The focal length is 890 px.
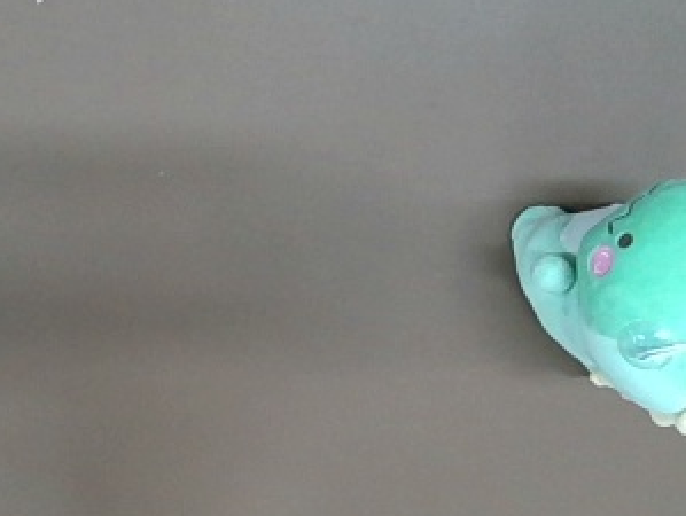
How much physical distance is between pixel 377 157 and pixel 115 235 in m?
0.189

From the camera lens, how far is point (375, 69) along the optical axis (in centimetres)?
59.2

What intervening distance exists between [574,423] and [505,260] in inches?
5.38

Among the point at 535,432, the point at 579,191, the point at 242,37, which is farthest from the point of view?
the point at 535,432

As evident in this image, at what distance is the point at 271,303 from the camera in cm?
63.0

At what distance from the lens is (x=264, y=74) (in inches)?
23.21

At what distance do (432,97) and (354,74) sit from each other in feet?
0.177

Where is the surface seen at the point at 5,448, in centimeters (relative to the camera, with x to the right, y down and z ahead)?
(-25.7, 14.5, 65.0)

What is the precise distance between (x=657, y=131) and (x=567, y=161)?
0.198 feet

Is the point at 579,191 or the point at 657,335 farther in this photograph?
the point at 579,191

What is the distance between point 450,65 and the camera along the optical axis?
595mm

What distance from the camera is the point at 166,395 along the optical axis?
64.5cm

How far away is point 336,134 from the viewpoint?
0.602 m

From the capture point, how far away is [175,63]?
23.02 inches

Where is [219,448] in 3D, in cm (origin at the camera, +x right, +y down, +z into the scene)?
(-9.3, 14.3, 65.8)

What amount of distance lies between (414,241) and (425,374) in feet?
0.328

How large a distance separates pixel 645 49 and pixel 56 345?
1.480 ft

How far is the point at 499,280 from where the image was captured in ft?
2.081

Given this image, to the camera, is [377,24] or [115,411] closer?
[377,24]

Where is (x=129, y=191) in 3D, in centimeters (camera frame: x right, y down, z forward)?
(-14.8, -4.6, 60.5)

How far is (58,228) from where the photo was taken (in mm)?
609

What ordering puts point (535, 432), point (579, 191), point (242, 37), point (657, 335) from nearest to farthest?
point (657, 335), point (242, 37), point (579, 191), point (535, 432)

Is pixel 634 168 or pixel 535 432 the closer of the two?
pixel 634 168
